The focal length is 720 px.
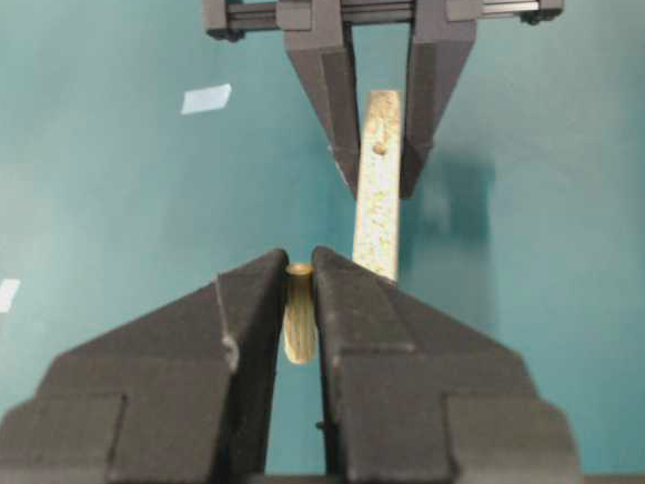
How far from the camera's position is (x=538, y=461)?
3.03 inches

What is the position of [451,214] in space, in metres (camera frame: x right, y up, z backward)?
(0.062, 0.013, -0.349)

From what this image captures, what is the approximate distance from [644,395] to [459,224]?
0.11 meters

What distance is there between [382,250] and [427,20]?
0.09 meters

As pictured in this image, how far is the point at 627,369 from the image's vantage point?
289 millimetres

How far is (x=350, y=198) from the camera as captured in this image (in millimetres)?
366

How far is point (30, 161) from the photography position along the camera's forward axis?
0.43 meters

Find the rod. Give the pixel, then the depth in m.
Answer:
(299, 320), 0.158 m

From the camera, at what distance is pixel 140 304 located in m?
0.35

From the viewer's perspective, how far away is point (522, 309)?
1.024 ft

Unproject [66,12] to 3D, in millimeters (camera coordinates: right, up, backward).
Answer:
(-185, 166, -519)

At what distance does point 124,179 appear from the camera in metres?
0.41

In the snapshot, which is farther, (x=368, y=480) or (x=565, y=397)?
(x=565, y=397)

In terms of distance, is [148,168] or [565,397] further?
[148,168]

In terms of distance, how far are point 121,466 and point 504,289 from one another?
0.861 ft

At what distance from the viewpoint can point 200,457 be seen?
0.257 feet

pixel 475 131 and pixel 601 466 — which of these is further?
pixel 475 131
